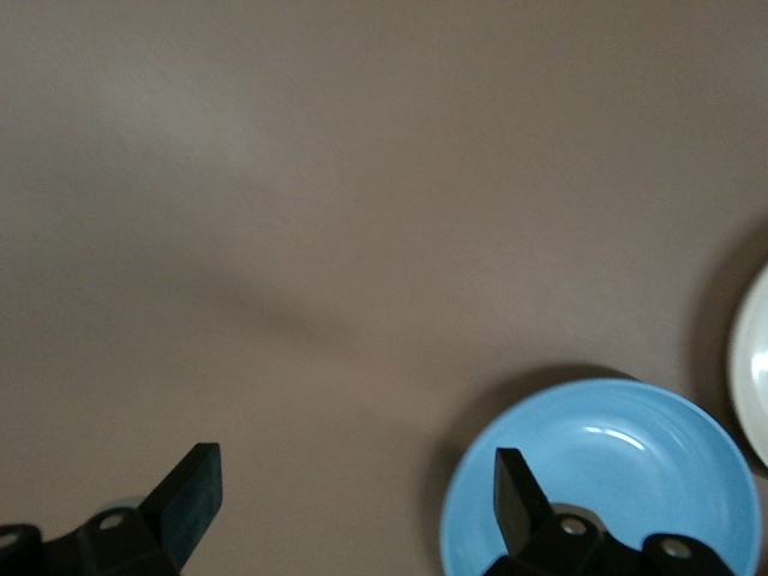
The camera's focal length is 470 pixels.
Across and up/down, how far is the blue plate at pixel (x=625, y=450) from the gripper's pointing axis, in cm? Right: 16.6 cm; down: 5.3 cm.
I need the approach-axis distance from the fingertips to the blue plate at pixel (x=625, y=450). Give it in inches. ~5.3 in.
